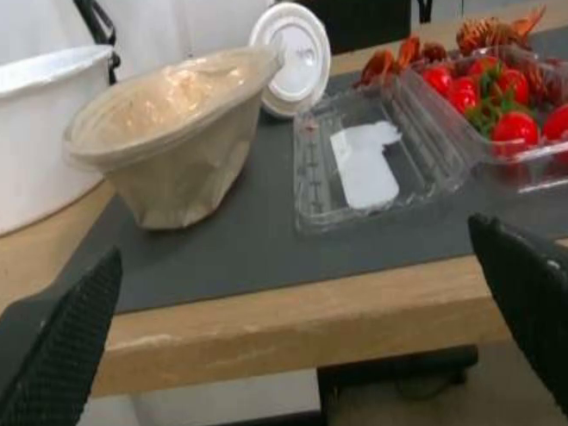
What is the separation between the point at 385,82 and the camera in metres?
0.421

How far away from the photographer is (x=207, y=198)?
0.971 feet

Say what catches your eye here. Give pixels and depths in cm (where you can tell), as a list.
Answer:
- small white-lidded cup (292,58)
- round beige bowl (176,134): 23.3 cm

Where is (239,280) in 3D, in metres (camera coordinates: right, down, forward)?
(-0.026, 0.029, 0.239)

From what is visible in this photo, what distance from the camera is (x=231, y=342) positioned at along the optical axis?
207 millimetres

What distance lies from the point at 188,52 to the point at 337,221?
1.994ft

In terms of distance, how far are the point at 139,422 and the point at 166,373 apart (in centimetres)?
98.0

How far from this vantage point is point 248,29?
2.508 ft

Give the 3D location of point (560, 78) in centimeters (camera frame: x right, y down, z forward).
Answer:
(20.5, -7.5, 32.4)

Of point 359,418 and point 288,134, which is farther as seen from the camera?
point 359,418

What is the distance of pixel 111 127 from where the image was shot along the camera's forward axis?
322 mm

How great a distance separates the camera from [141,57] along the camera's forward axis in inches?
31.96

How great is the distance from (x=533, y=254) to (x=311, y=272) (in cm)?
14.4

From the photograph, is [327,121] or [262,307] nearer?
[262,307]

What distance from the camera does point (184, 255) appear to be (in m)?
0.273

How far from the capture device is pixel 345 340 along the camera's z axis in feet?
0.677

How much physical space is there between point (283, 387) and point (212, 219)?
884 mm

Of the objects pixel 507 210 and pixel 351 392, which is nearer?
pixel 507 210
